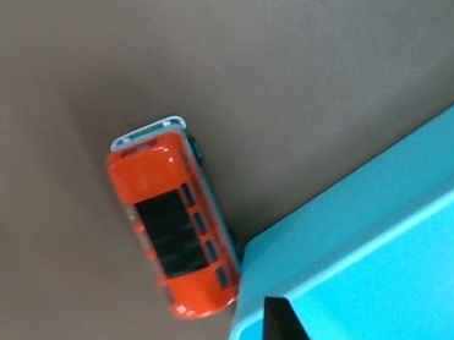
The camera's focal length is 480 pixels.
Operator: How far does the blue box near <410, 269> lie from the point of view of this shot? Give it in millimeters. No need to be exact. Digits only.
Robot: 309
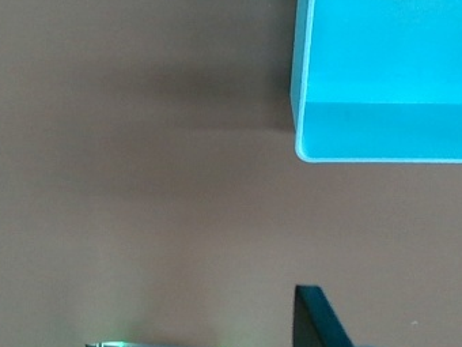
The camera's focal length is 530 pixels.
Operator: How far does the blue box near <454, 8> lie from the point of view of this shot? Give it in millimeters. No need to be exact. Digits only.
Robot: 474
